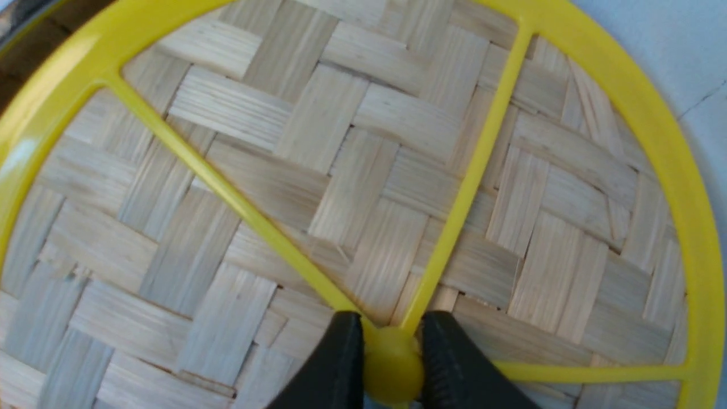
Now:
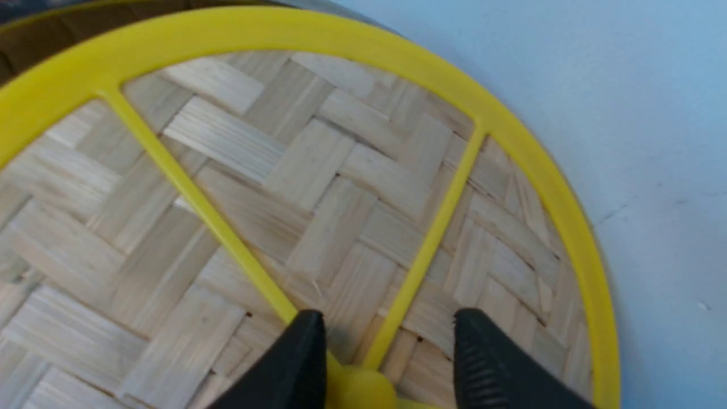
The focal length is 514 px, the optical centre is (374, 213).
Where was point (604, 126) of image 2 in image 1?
out of view
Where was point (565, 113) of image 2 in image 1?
out of view
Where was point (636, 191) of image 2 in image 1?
out of view
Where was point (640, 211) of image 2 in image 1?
out of view
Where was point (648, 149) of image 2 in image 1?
out of view
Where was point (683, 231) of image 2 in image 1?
out of view
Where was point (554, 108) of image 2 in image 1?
out of view
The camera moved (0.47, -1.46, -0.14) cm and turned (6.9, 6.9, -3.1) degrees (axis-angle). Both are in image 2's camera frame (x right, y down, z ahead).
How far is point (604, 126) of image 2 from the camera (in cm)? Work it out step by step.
In image 1: out of view, so can't triangulate
Depth ≈ 16.1 cm
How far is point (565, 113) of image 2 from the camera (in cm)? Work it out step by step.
In image 1: out of view, so can't triangulate
Depth ≈ 17.2 cm
